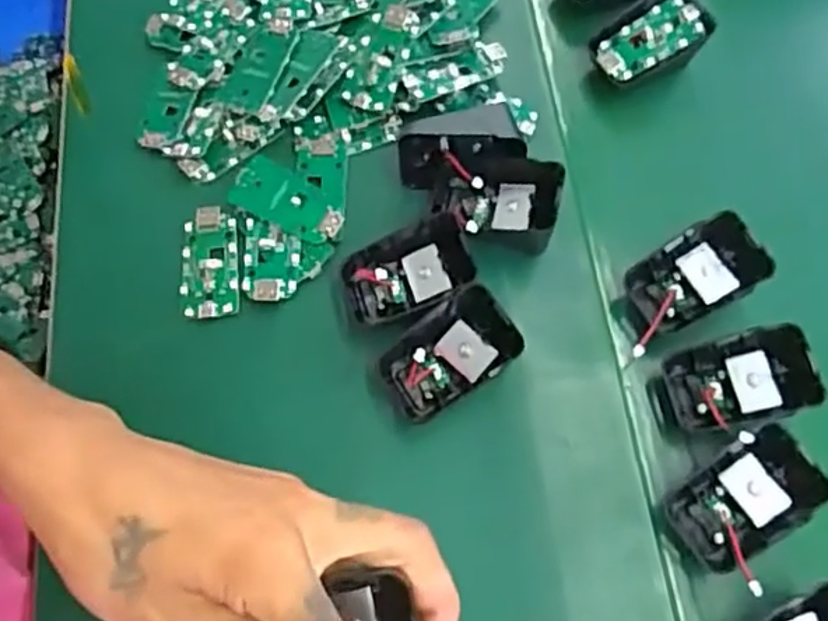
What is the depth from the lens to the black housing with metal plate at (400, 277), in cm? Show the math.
Edge pixels: (345, 300), (465, 245)
True size across the line of sight ~ 6.9 cm
Size in the image = sqrt((465 - 345)**2 + (300 - 245)**2) = 132 px
Focal length ~ 800 px
Depth = focal length * true size / size in the image = 800 * 6.9 / 132 = 41.8 cm
